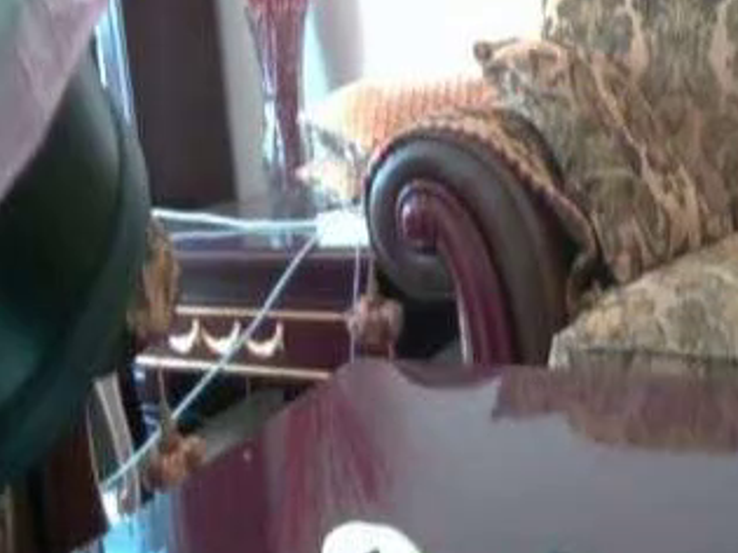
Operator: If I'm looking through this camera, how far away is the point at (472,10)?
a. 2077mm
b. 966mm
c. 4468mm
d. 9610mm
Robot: a
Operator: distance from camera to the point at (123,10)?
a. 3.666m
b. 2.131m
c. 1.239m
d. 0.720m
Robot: b
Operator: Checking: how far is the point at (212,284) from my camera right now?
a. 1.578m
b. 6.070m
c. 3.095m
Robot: a
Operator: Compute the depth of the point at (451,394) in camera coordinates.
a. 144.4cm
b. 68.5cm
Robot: b
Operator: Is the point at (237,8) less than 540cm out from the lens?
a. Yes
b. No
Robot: a
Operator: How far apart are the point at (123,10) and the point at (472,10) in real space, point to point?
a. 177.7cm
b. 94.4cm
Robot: b
